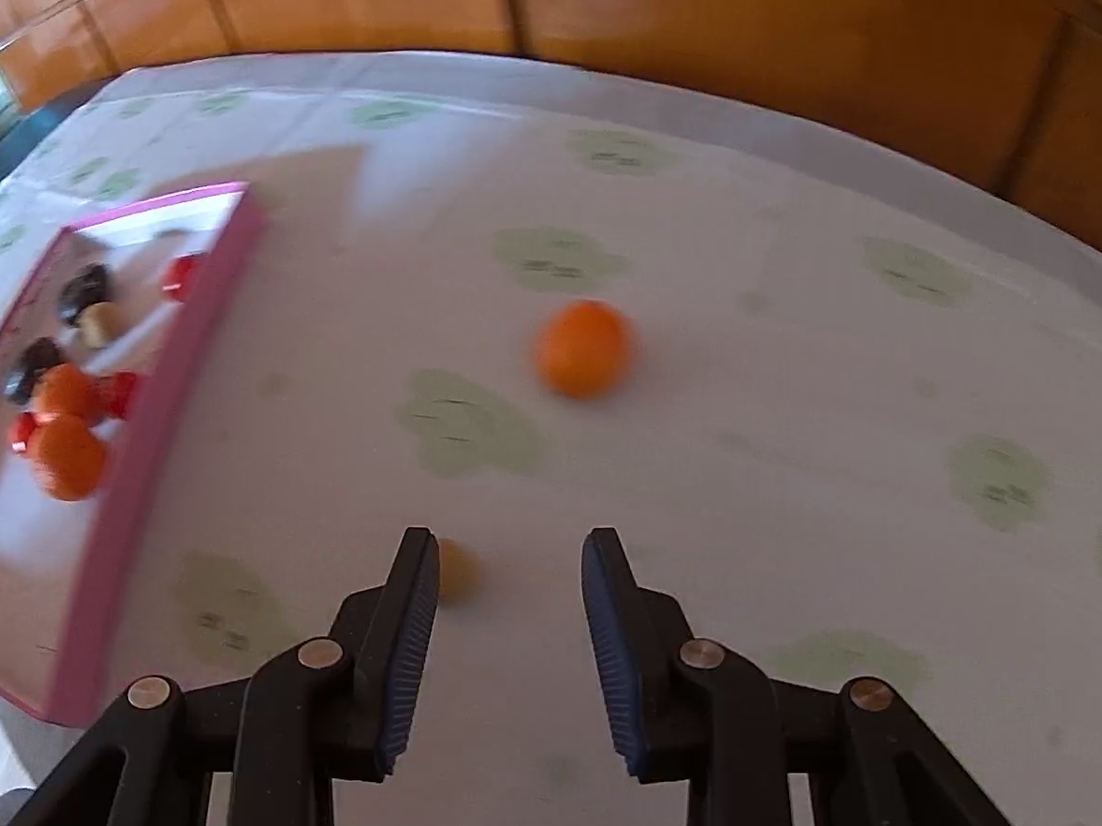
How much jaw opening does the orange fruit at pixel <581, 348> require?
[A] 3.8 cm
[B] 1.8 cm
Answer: A
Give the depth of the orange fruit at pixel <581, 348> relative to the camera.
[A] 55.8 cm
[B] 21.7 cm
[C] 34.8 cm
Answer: B
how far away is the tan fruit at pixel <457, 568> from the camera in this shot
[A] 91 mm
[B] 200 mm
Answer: B
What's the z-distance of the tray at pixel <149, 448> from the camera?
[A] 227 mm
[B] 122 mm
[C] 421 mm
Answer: A
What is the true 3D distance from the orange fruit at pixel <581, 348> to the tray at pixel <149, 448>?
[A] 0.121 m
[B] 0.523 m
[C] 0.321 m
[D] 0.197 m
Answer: D
